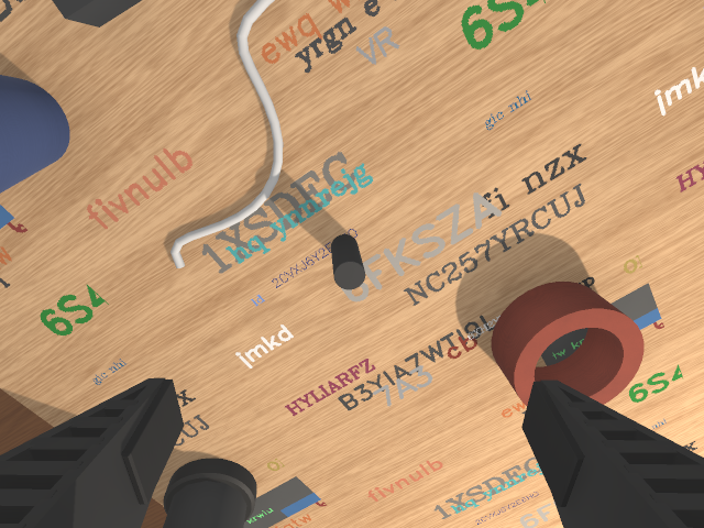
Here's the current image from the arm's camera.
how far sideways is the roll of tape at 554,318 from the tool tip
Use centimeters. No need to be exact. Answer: It's 16 centimeters to the right.
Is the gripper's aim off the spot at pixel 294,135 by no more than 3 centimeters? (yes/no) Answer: no
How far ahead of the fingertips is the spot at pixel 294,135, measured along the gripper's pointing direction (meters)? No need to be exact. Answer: That'd be 0.22 meters.
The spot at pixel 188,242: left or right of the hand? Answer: left
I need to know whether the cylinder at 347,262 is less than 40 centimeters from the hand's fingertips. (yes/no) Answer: yes
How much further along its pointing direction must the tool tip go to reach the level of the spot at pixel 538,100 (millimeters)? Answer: 239 millimeters ahead.
